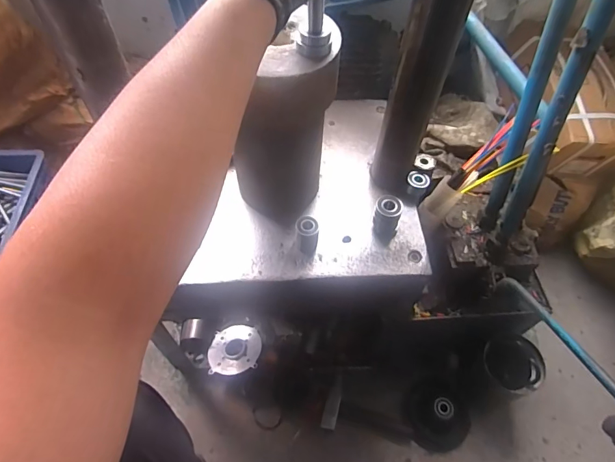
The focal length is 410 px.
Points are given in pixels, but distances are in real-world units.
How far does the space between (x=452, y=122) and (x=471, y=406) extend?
64.4 cm

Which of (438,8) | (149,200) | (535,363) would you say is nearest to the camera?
(149,200)

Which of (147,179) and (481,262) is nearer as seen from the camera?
(147,179)

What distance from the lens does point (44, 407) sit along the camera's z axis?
181 mm

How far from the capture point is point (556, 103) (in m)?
0.51

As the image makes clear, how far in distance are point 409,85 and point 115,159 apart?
414 millimetres

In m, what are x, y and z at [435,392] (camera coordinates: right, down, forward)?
(0.278, 0.352, 0.888)

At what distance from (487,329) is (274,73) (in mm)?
676

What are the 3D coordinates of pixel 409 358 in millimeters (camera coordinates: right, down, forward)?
(223, 278, 888)

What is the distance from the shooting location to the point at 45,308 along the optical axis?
0.19 m

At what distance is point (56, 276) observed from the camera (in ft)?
0.64

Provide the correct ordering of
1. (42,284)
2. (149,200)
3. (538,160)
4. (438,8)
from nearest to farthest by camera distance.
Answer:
(42,284), (149,200), (438,8), (538,160)

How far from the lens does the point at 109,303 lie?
207mm

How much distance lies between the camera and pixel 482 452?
883 millimetres

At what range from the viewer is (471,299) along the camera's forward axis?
2.493 ft

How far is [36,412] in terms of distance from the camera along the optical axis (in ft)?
0.59

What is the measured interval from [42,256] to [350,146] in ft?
1.95

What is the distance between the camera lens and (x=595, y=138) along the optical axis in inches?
35.93

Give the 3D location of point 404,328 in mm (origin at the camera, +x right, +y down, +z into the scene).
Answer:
(208, 211, 879)

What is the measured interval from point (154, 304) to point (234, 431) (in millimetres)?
752

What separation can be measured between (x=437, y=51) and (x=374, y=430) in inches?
29.84

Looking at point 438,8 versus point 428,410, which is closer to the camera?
point 438,8
